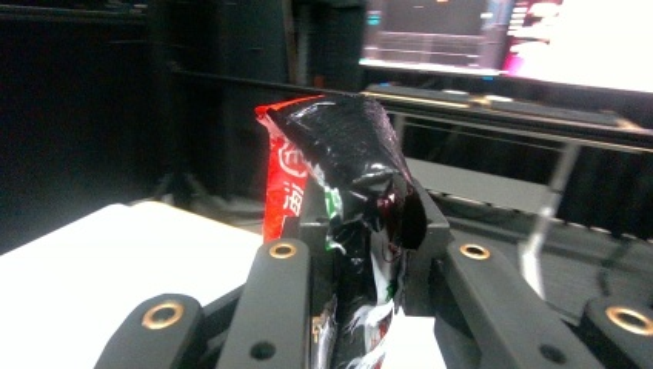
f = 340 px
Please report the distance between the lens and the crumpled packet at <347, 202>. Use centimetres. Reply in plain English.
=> The depth is 8 centimetres.
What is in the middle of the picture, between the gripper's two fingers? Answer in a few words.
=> a shiny black and red plastic packet
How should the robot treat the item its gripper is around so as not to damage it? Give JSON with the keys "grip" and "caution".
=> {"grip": "gentle but firm enough that the slick plastic doesn't slip", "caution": "avoid squeezing hard or pulling sharply, as the thin wrapping could tear or burst"}
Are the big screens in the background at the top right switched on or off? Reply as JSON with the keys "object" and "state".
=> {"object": "background screens", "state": "on"}
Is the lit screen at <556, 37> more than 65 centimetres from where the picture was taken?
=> yep
